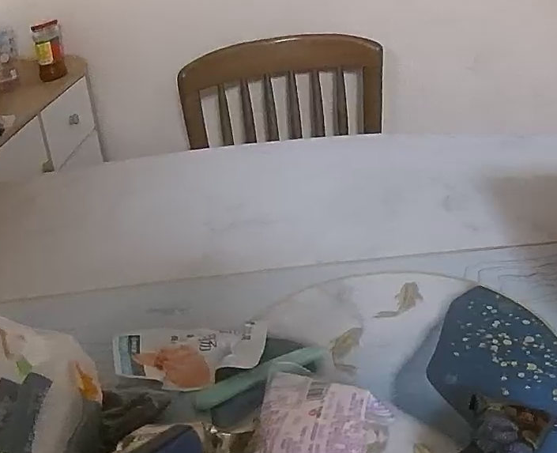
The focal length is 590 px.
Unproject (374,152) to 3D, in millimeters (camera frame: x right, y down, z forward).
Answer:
(115, -92, 711)

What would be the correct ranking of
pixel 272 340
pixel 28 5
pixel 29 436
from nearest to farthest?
pixel 29 436, pixel 272 340, pixel 28 5

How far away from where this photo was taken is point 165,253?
0.556m

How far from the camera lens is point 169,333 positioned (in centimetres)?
43.8

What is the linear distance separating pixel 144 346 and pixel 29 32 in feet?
3.850

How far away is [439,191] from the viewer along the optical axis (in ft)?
1.980

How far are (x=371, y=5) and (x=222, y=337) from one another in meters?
1.073

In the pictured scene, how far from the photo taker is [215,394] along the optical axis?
0.373 meters

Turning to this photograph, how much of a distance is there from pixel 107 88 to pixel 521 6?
1009 millimetres

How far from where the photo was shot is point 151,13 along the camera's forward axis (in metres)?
1.292

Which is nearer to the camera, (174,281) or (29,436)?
(29,436)

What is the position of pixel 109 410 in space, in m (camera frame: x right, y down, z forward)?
(-0.110, 0.111, 0.347)

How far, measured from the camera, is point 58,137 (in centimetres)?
117.6

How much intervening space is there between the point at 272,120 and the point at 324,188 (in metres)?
0.752

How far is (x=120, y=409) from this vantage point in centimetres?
34.6

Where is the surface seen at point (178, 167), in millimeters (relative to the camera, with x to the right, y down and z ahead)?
(-129, -75, 742)

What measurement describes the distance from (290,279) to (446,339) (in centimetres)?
14.7

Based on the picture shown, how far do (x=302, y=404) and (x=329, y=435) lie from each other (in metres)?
0.025

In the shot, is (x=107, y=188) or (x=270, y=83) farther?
(x=270, y=83)

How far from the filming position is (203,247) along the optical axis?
0.559 metres

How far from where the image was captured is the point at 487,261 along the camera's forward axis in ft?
1.564

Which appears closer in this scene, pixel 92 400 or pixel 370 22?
pixel 92 400

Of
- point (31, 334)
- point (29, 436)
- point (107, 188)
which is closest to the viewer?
point (29, 436)
